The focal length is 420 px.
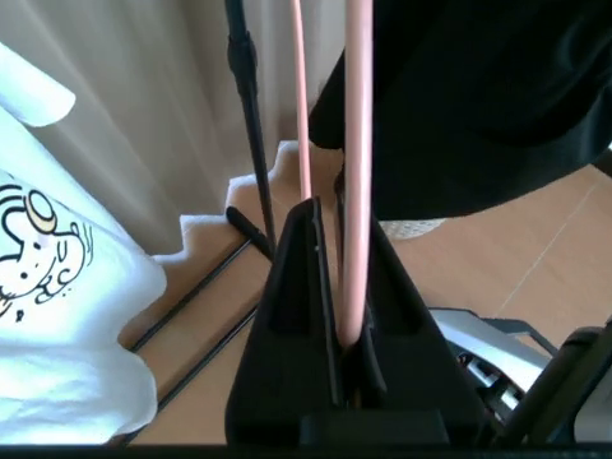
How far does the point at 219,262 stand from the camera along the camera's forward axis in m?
1.284

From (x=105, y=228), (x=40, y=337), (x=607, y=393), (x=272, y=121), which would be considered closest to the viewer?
(x=607, y=393)

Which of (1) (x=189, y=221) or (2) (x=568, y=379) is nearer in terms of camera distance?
(2) (x=568, y=379)

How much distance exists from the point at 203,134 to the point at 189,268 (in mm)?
474

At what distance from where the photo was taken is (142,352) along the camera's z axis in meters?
1.173

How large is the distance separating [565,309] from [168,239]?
1.176 meters

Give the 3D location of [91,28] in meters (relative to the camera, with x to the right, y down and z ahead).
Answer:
(-0.298, -0.279, 0.570)

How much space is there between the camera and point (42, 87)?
19.86 inches

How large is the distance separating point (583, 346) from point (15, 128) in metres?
0.692

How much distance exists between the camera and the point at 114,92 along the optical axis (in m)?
0.696

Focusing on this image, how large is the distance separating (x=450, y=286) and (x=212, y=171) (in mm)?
777

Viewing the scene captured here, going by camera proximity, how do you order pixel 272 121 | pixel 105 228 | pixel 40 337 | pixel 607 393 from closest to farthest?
pixel 607 393, pixel 40 337, pixel 105 228, pixel 272 121

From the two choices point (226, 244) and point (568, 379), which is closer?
point (568, 379)

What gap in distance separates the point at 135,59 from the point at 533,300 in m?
1.228

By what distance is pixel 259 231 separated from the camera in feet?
4.251

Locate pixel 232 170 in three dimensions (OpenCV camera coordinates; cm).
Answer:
(-22.3, -18.2, 127.8)

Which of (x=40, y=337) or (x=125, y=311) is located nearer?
(x=40, y=337)

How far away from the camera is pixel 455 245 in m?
1.318

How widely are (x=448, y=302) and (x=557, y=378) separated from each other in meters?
0.849

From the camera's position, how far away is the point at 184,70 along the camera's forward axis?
767mm

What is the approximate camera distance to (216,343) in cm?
119.0

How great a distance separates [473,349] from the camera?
3.122ft

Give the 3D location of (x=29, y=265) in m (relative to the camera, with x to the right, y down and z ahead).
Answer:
(-0.318, 0.042, 0.471)
